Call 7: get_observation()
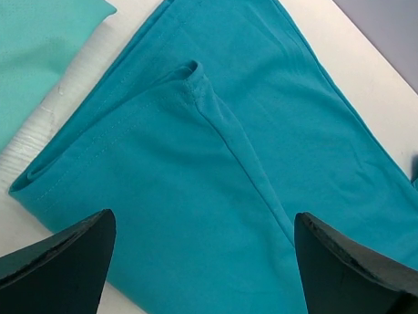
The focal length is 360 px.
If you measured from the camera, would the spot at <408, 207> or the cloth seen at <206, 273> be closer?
the cloth seen at <206, 273>

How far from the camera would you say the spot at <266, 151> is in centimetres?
33.2 centimeters

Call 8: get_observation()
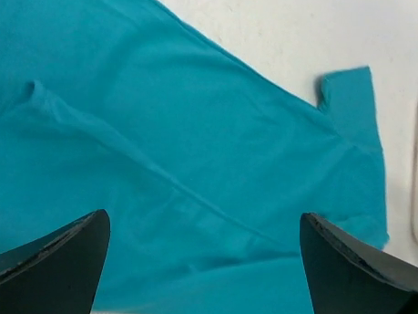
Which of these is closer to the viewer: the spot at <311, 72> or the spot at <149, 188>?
the spot at <149, 188>

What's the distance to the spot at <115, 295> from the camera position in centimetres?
29.4 centimeters

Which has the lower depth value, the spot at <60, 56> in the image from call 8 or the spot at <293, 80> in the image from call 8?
the spot at <60, 56> in the image from call 8

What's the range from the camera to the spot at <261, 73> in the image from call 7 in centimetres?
33.2 centimeters

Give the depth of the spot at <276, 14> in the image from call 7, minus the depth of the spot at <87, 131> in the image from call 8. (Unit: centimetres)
6.1 centimeters

